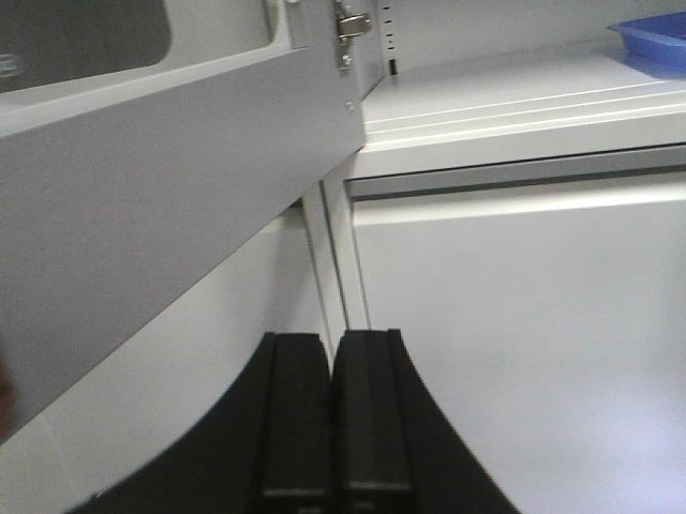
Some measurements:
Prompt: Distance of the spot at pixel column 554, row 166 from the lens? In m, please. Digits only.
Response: 0.437

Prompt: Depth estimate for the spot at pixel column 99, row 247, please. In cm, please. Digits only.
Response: 19.3

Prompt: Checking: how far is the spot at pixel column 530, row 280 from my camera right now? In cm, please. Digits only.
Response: 47.5

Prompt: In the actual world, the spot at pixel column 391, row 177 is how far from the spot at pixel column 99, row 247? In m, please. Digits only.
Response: 0.319

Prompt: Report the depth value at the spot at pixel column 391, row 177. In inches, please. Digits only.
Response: 18.7

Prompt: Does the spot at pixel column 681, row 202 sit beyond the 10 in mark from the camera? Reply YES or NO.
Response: YES.

